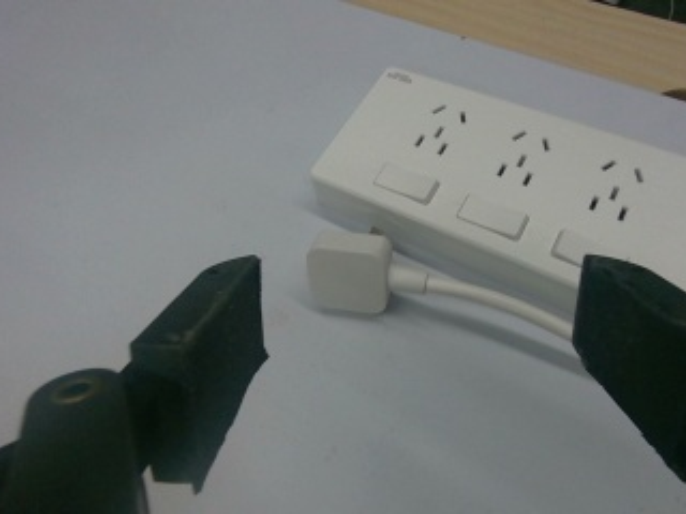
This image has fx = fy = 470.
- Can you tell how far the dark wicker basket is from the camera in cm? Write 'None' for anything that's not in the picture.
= None
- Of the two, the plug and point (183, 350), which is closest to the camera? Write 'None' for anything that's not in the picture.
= point (183, 350)
